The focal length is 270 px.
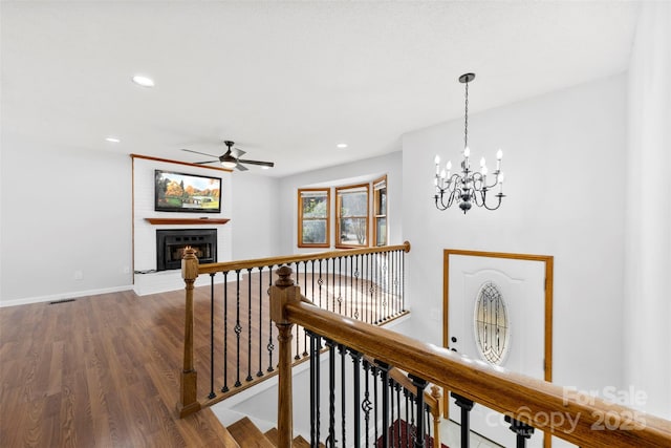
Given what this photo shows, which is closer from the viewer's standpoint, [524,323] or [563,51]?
[563,51]

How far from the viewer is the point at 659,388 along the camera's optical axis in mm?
1346

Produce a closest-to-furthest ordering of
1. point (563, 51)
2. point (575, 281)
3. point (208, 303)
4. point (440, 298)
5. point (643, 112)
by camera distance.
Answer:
1. point (643, 112)
2. point (563, 51)
3. point (575, 281)
4. point (440, 298)
5. point (208, 303)

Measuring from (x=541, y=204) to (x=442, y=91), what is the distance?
4.94 feet

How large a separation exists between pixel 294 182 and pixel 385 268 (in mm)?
3604

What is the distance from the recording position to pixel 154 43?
1.97m

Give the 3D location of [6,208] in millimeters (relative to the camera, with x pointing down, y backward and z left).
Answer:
(-234, -4082, 4895)

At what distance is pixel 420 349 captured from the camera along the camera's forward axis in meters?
0.70

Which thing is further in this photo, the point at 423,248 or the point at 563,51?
the point at 423,248

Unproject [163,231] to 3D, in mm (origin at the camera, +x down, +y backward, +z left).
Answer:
(140, -5223, 3286)

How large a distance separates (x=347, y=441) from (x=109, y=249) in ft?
16.5

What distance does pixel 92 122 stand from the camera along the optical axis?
345cm

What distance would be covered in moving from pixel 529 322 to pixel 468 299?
2.02 feet

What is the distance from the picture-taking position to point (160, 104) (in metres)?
2.95

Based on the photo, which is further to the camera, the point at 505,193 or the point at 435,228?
the point at 435,228

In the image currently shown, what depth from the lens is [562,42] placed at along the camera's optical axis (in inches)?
77.9

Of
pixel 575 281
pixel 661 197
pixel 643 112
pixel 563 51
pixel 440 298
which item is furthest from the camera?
pixel 440 298

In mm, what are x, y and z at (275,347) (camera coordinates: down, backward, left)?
(1259, -2789, 613)

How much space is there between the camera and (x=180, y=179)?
546 centimetres

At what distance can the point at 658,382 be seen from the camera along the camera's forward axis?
1365mm

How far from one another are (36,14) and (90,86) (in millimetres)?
934

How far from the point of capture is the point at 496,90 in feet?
8.80

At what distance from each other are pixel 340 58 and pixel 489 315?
120 inches
